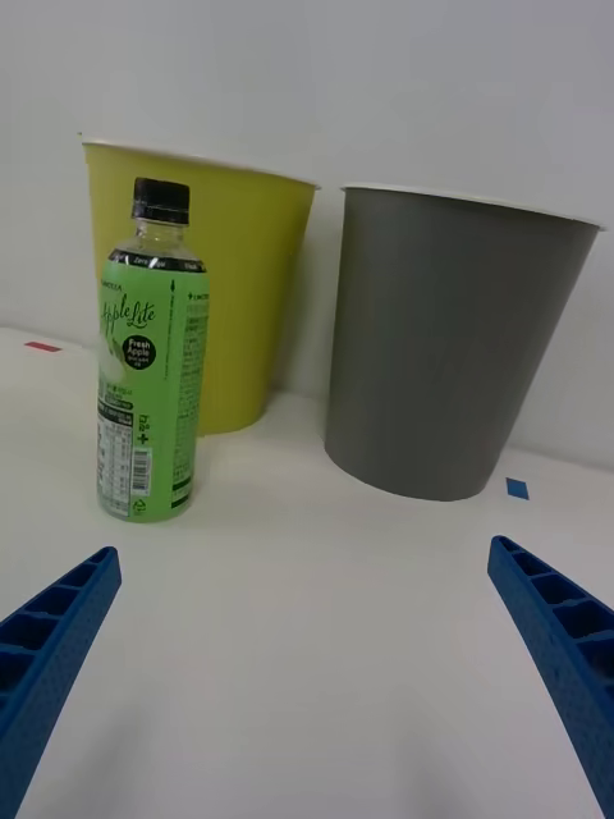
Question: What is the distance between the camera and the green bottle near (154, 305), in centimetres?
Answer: I'd say 26.9 cm.

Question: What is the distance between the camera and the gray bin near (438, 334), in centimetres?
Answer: I'd say 36.0 cm.

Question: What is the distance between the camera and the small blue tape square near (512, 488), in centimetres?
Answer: I'd say 46.1 cm.

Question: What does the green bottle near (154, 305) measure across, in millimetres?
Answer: Approximately 59 mm.

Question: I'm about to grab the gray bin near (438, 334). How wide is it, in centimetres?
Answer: Close to 16.3 cm.

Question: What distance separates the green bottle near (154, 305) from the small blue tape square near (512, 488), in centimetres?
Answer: About 35.7 cm.

